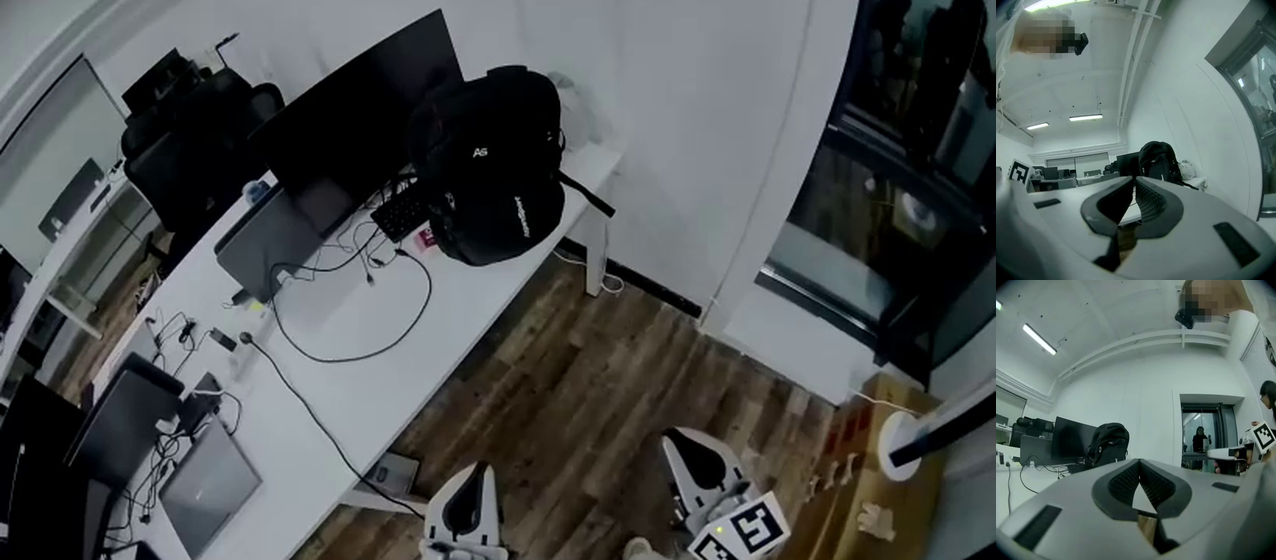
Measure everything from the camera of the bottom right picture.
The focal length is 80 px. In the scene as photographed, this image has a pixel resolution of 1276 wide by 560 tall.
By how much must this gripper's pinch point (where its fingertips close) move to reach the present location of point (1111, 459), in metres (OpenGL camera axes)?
(-0.188, -0.241, -0.454)

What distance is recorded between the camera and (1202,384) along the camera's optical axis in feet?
3.236

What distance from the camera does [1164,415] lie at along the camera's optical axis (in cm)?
106.3

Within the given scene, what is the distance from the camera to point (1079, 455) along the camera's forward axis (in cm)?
68.6

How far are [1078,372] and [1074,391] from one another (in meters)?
0.735

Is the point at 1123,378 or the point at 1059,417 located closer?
the point at 1059,417

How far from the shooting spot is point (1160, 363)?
4.334 ft

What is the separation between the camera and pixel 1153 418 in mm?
1103

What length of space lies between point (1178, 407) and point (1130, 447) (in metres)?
0.834

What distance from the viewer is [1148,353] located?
148.8cm

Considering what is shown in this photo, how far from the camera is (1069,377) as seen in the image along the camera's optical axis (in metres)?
2.340

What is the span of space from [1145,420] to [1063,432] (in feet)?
3.063

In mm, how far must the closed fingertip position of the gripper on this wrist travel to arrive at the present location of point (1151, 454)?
978

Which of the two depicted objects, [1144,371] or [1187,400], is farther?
[1144,371]

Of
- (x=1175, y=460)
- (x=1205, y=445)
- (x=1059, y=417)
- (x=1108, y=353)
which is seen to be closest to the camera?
(x=1059, y=417)

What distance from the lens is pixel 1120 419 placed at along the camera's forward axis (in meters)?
1.266

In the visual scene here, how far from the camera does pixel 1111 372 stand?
5.505 feet

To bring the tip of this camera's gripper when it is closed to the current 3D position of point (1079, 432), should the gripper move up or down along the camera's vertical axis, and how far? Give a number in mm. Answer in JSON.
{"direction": "down", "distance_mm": 72}

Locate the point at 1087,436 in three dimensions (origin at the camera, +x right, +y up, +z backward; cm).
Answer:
(-50.3, -17.4, -78.0)

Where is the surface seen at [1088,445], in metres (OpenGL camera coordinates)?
(-0.501, -0.268, -0.777)

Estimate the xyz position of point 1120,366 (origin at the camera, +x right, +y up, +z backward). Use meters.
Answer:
(-0.334, 1.187, -1.631)

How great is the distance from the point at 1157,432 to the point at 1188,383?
0.877 m

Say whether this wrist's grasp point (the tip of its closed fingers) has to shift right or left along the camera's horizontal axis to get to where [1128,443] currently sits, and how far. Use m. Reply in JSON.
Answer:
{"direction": "left", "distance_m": 0.079}

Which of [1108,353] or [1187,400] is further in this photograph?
[1108,353]

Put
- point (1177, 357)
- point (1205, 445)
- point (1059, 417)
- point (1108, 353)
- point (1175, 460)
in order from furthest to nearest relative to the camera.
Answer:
1. point (1108, 353)
2. point (1177, 357)
3. point (1205, 445)
4. point (1175, 460)
5. point (1059, 417)

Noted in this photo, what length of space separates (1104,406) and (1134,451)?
0.970 meters

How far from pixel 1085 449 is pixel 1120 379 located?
1.362 m
